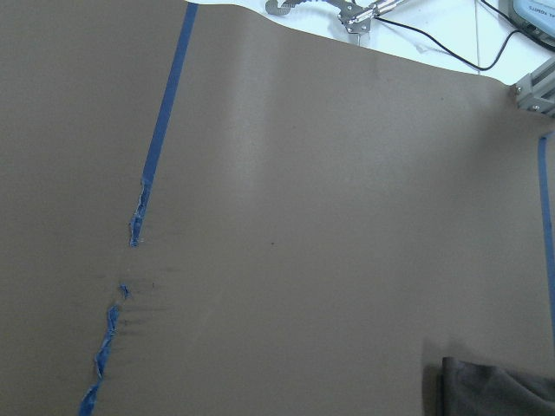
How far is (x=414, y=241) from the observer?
1.244 ft

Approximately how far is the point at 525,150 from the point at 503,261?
0.13 metres

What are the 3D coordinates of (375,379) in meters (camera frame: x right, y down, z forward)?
(0.080, 0.140, 0.333)

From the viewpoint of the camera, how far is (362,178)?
389mm

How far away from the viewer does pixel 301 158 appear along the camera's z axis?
38.1cm

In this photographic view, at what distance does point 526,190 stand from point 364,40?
0.946 ft

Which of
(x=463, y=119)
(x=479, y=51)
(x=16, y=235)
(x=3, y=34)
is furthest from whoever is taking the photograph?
(x=479, y=51)

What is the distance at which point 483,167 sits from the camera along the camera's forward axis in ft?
1.38

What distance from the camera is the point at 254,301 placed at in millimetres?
333

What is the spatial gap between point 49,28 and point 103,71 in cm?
6.6

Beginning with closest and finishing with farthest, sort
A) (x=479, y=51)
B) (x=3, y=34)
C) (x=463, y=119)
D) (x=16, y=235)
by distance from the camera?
(x=16, y=235) < (x=3, y=34) < (x=463, y=119) < (x=479, y=51)

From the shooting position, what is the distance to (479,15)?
0.64 m

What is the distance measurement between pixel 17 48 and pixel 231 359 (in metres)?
0.33

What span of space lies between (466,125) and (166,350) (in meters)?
0.37

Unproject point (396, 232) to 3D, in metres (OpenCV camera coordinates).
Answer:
(0.111, 0.021, 0.378)

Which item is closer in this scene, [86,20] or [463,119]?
[86,20]

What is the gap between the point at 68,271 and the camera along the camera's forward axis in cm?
31.0

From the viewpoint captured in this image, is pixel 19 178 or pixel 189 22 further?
pixel 189 22

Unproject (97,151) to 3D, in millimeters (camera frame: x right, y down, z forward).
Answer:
(-154, -50, 344)

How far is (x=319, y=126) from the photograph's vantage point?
0.40 meters

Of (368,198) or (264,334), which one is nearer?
(264,334)

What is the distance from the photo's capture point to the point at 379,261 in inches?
14.40

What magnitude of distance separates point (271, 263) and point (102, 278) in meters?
0.14
